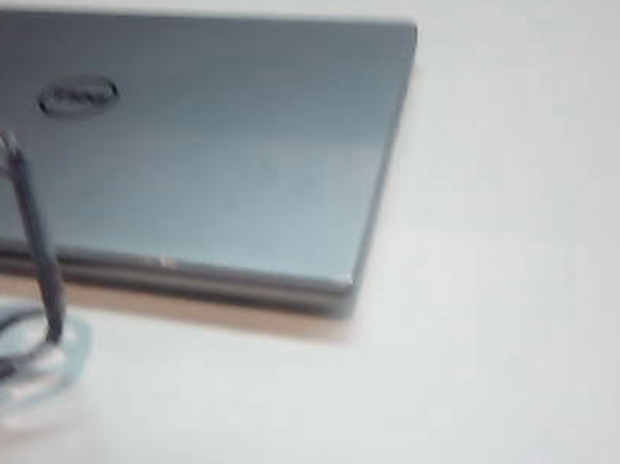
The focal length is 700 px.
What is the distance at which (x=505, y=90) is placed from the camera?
385 mm

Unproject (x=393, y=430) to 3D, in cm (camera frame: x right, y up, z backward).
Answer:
(2.6, -6.1, -22.0)

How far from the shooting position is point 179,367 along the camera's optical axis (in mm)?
241

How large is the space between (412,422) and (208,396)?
2.57 inches

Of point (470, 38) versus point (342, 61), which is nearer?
point (342, 61)

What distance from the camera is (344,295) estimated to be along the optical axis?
24.5cm

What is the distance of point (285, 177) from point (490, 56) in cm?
18.6

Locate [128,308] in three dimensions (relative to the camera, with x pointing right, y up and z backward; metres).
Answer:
(-0.069, -0.029, -0.264)

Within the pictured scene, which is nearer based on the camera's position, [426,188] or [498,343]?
[498,343]

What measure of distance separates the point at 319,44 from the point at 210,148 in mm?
115

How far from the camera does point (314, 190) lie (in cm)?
28.6

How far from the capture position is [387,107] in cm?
33.5

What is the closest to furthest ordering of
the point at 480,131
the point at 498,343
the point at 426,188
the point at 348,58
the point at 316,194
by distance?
1. the point at 498,343
2. the point at 316,194
3. the point at 426,188
4. the point at 480,131
5. the point at 348,58

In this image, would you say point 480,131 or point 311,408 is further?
point 480,131

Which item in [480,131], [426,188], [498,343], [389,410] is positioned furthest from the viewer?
[480,131]

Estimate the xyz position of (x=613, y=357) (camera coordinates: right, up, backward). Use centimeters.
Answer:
(9.9, -4.1, -24.0)

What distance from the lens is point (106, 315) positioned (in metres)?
0.261

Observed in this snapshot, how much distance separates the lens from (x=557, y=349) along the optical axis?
0.244 metres

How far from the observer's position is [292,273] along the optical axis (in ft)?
0.813

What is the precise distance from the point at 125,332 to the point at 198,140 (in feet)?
0.339

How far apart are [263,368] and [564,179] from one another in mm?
166

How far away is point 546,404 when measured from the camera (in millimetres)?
226

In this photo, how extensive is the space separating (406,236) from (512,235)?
42 millimetres
